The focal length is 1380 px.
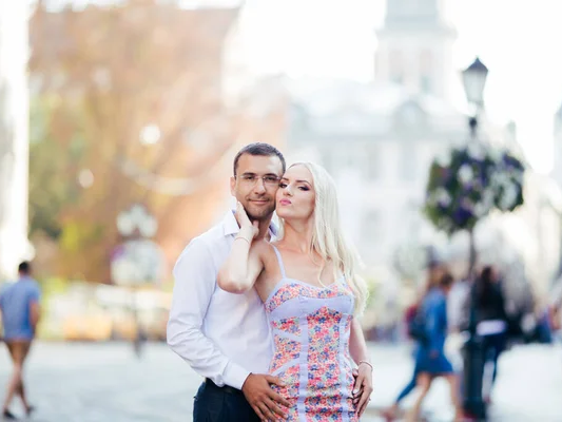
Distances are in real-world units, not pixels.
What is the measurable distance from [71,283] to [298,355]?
124 ft

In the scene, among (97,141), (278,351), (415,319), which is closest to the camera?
(278,351)

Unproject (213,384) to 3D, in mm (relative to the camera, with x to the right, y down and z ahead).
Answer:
(-237, 610, 4849)

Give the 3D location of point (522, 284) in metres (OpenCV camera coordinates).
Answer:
(4.78, 1.45, 27.28)

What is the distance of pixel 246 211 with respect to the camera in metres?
4.94

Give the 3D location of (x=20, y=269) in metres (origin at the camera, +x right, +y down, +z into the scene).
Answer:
(-2.63, 0.59, 13.91)

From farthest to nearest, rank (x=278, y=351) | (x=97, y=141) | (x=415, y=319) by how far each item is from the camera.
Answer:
(x=97, y=141) > (x=415, y=319) > (x=278, y=351)

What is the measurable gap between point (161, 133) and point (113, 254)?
4398mm

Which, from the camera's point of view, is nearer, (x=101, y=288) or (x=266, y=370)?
(x=266, y=370)

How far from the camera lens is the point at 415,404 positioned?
44.8 feet

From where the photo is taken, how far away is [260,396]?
463 cm

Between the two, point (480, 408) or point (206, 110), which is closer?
point (480, 408)

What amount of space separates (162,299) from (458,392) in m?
29.1

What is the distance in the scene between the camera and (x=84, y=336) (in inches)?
1582

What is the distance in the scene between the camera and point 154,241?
1617 inches

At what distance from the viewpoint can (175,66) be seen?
42.9m

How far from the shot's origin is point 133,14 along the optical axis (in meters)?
41.9

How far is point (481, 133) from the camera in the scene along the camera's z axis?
17005mm

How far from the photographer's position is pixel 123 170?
41.1m

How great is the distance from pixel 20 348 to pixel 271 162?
9619 mm

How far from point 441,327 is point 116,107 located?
29.6 metres

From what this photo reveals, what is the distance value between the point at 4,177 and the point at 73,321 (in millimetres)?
10459
